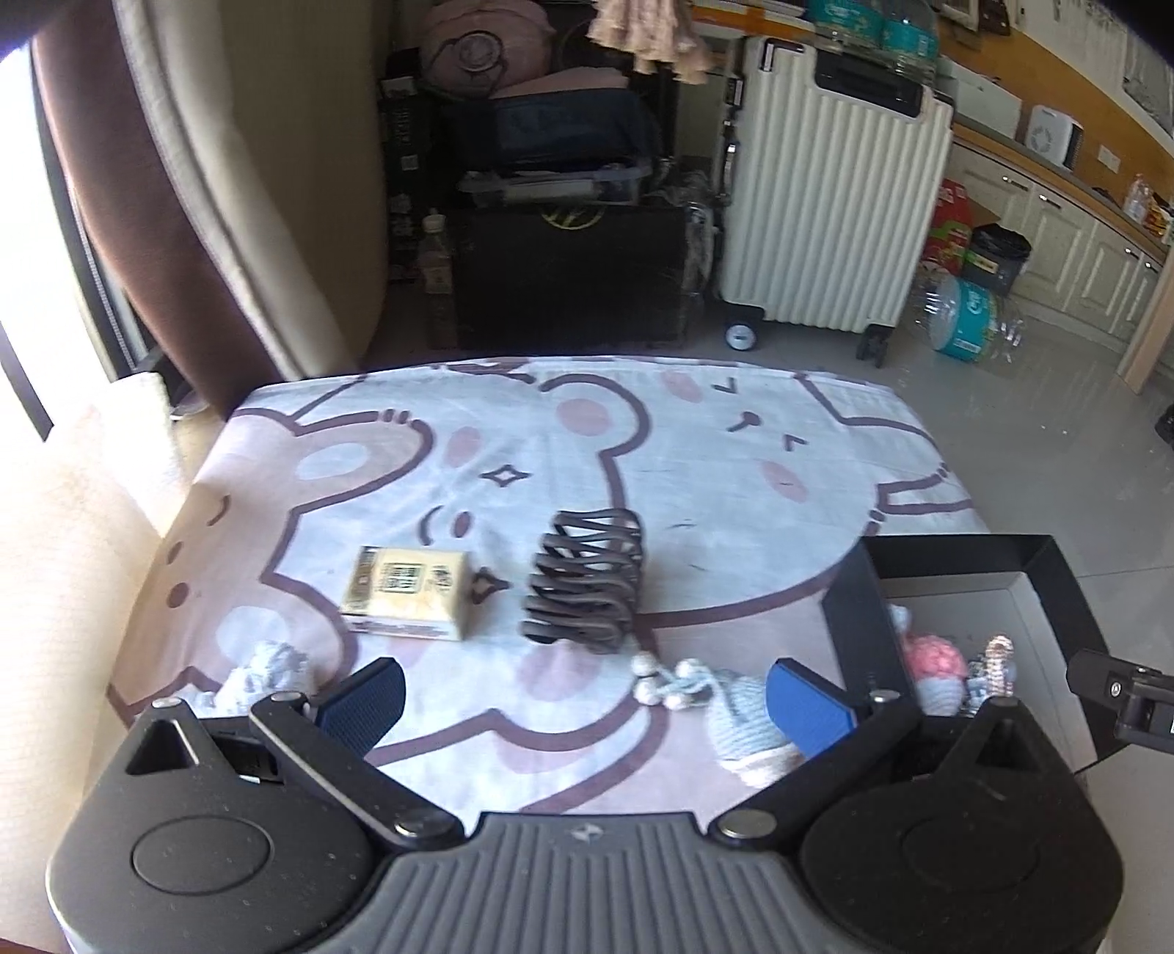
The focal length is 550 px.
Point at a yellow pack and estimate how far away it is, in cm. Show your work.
Location: (408, 591)
Endpoints: (403, 637), (410, 549)
Apparent size = sqrt((410 - 403)^2 + (637 - 549)^2) = 88 px
Actual size: about 5.5 cm
Distance from the camera = focal length * actual size / apparent size = 550 * 5.5 / 88 = 34.4 cm
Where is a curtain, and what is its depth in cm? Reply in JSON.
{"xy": [206, 184], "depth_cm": 28.0}
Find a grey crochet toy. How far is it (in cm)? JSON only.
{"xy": [268, 665], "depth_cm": 26.6}
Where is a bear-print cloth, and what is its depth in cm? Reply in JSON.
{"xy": [661, 470], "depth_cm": 42.5}
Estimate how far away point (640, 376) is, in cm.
49.3
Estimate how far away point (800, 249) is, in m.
0.738
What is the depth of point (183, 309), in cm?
36.0
